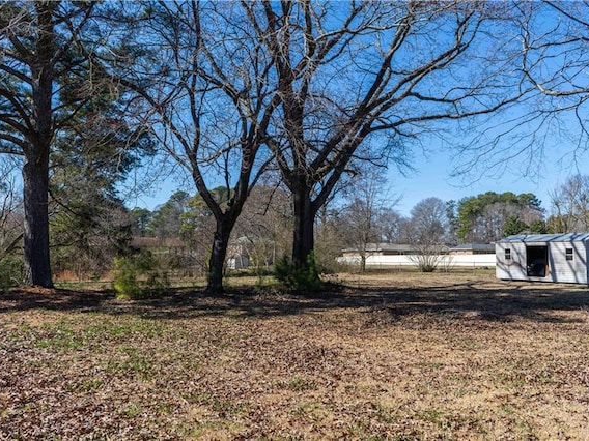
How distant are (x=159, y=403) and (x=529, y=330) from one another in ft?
22.2

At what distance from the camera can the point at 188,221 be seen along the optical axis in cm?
3705

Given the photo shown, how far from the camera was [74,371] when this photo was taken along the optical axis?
5.20 meters

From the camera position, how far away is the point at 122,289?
11.4 metres

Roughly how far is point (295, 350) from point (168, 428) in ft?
10.1

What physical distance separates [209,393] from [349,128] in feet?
25.8

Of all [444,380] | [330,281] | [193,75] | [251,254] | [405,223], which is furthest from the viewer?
[405,223]

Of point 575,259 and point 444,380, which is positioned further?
point 575,259

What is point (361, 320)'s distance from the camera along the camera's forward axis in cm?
926

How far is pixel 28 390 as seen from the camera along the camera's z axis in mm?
4444

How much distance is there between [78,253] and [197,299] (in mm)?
9132

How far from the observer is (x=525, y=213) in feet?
202

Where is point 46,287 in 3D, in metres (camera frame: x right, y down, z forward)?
(-6.50, 1.75, 12.44)

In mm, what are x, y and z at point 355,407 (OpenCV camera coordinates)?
(540, 1669, 4277)

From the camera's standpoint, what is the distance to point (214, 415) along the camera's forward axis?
399 cm

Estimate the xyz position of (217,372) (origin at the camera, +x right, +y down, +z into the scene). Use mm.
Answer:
(-870, 1710, 5380)

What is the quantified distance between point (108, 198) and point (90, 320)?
8896 millimetres

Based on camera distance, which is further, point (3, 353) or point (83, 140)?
point (83, 140)

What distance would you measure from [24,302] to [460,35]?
37.8 feet

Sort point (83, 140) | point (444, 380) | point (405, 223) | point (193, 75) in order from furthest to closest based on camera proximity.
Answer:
point (405, 223), point (83, 140), point (193, 75), point (444, 380)

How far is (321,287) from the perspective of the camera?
47.8 feet

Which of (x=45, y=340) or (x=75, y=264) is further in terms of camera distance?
(x=75, y=264)

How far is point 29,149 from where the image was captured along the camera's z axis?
1234cm
